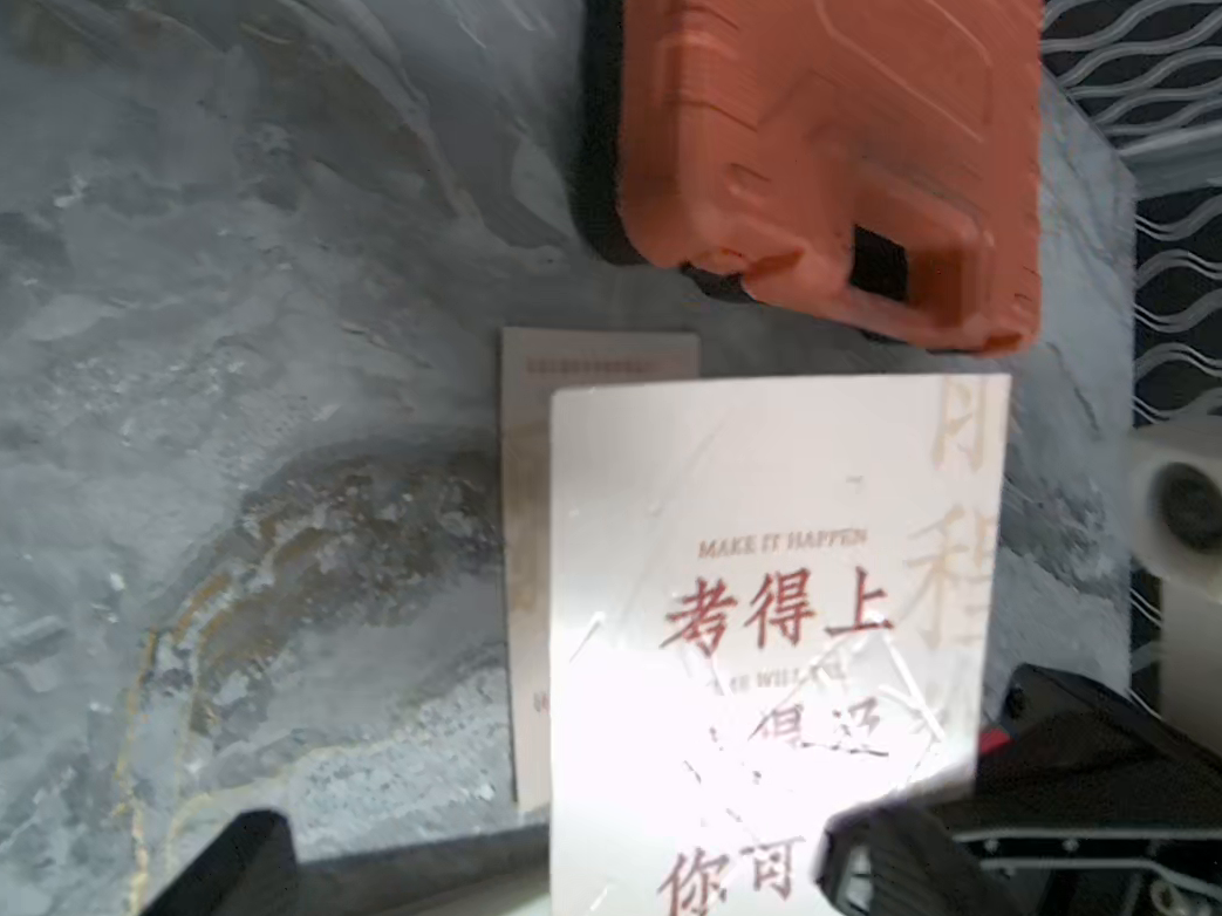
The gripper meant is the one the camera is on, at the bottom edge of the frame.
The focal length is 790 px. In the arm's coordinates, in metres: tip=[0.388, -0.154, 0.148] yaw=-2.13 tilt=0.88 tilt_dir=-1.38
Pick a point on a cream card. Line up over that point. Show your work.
Cream card: at (775, 518)
Going straight down, the gripper lands at: (234, 672)
Offset right in the picture ≈ 0.062 m
Offset up in the picture ≈ 0.037 m
Picture right, in the arm's axes = (cos(yaw), sin(yaw)) = (cos(-2.13), sin(-2.13)) = (-0.531, -0.848)
Picture up, in the arm's axes = (-sin(yaw), cos(yaw)) = (0.848, -0.531)
Move = offset right · picture right + offset up · picture up = 0.062 · (-0.531, -0.848) + 0.037 · (0.848, -0.531) = (-0.002, -0.072) m
Target = tip + move = (0.388, -0.154) + (-0.002, -0.072) = (0.386, -0.226) m
Distance to move = √((-0.002)² + (-0.072)²) = 0.072 m
Lined up before the move (within 0.02 m)? 0.072 ≥ 0.02, so no
